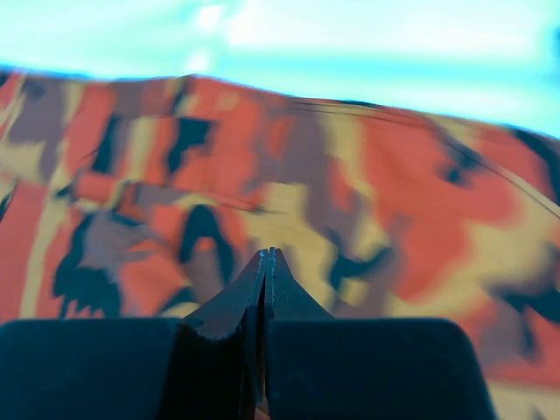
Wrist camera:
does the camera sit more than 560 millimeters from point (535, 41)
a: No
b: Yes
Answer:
a
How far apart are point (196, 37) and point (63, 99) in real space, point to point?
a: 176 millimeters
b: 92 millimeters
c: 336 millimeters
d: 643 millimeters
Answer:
a
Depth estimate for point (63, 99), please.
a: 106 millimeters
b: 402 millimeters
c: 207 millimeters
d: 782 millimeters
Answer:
b
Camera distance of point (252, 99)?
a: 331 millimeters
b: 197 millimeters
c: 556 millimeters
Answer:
a
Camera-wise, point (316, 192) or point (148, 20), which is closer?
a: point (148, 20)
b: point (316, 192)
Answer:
b
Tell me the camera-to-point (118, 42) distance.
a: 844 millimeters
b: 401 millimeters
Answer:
b
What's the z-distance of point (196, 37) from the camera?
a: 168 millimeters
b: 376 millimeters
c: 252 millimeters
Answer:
b
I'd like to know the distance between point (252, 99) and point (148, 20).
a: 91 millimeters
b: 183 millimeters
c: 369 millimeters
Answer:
b
